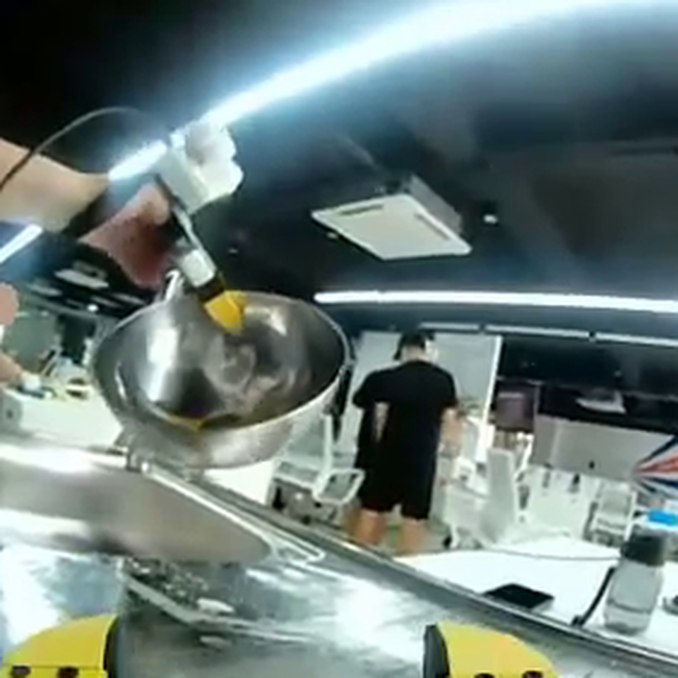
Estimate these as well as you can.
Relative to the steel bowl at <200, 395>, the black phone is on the right in the image.
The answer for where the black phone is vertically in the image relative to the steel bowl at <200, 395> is down.
